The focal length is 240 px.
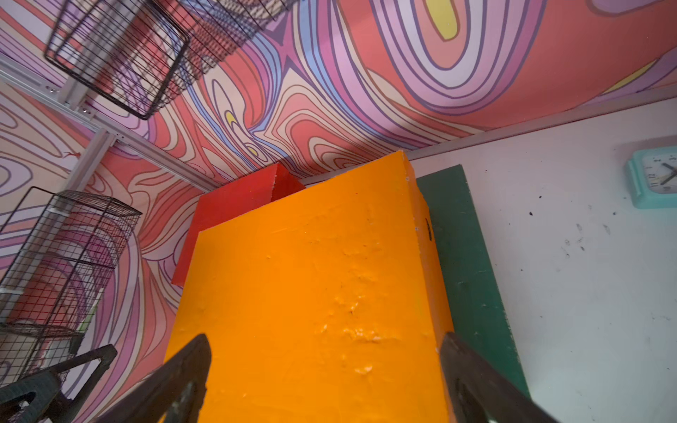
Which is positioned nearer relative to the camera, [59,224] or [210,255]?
[210,255]

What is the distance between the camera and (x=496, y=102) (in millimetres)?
388

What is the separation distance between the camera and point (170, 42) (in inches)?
15.67

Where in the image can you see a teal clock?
[656, 177]

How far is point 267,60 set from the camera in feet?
1.333

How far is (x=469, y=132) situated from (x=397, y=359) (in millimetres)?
431

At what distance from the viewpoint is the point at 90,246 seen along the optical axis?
0.549 metres

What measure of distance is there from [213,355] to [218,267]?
9.7cm

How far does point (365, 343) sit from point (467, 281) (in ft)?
0.491

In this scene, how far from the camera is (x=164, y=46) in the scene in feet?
1.333

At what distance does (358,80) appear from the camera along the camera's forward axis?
0.405 metres

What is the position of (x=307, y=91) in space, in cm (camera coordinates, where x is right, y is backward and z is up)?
(-3.7, -44.1, 20.9)

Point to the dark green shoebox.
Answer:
(465,256)

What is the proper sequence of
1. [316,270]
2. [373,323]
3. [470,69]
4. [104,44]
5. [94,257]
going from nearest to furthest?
[373,323]
[316,270]
[470,69]
[104,44]
[94,257]

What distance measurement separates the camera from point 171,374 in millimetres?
73

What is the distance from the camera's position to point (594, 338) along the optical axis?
0.269m

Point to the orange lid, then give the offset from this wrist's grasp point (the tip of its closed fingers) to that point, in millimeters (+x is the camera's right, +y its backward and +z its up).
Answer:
(311, 311), offset (-14, -116, -33)

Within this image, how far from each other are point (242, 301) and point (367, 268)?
0.153m

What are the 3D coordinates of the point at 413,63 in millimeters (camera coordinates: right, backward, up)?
(133, -363, 211)
